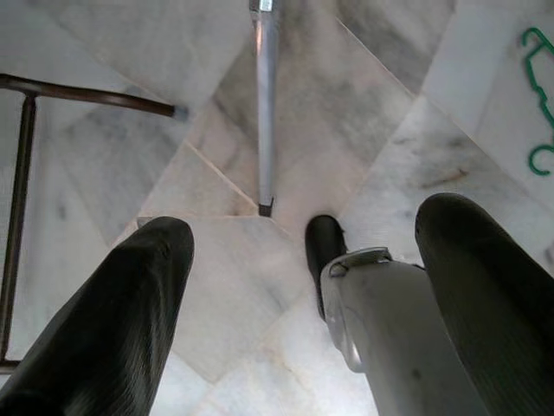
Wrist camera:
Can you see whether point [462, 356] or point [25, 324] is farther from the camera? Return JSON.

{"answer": "point [25, 324]"}

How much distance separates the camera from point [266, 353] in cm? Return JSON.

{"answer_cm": 64.5}

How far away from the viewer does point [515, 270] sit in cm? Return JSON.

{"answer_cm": 6.8}

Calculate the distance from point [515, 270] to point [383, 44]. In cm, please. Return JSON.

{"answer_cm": 64.2}

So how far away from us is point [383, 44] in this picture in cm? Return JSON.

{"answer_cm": 61.7}

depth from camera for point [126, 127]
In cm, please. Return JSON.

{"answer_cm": 64.6}

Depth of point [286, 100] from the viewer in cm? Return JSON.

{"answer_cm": 62.9}

